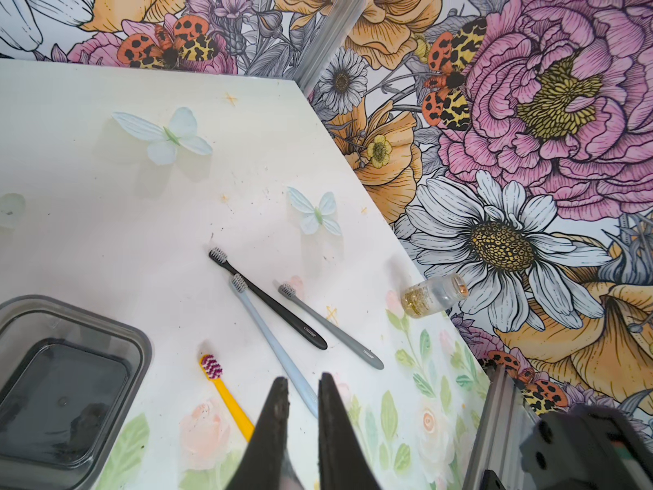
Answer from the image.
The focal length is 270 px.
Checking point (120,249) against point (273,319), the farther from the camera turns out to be point (273,319).
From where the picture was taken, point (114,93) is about 13.0 inches away.
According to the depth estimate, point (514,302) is 22.1 inches from the camera.
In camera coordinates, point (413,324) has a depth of 19.5 inches.
